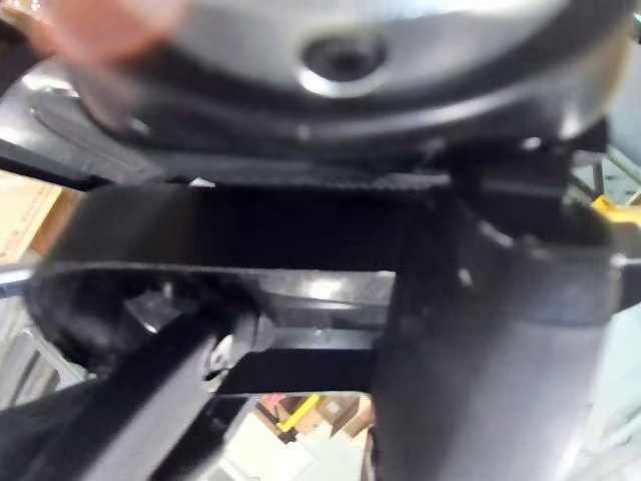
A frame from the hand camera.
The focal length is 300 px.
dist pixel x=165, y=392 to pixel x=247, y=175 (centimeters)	5.7
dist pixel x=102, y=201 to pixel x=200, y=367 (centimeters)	5.3
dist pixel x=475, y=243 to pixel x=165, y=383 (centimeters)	7.7
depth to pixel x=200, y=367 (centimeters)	9.0
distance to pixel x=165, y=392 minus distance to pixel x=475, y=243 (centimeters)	2.8
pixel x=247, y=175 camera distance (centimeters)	6.1
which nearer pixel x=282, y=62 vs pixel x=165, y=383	pixel x=282, y=62
